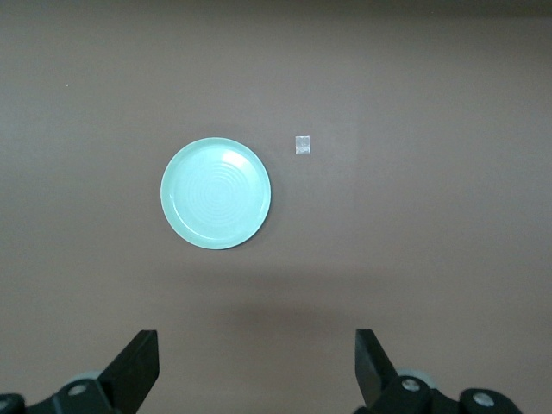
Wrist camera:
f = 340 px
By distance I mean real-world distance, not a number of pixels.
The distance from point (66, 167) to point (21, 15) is 26.9 cm.
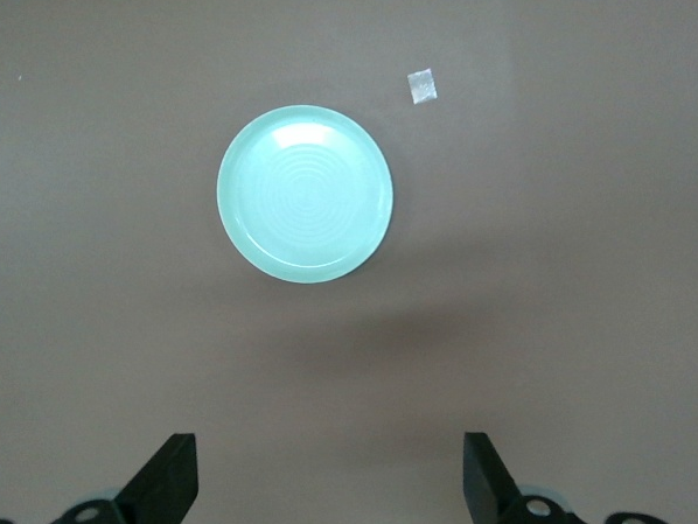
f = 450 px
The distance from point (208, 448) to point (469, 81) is 52.1 cm.
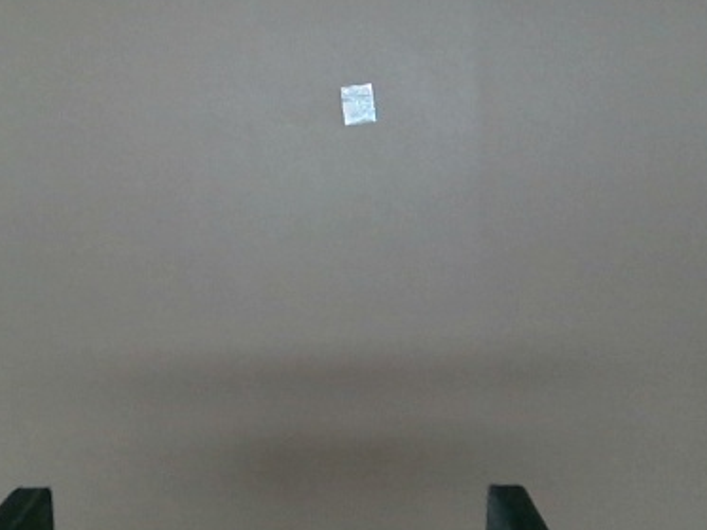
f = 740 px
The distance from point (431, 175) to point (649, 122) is 16.8 cm.
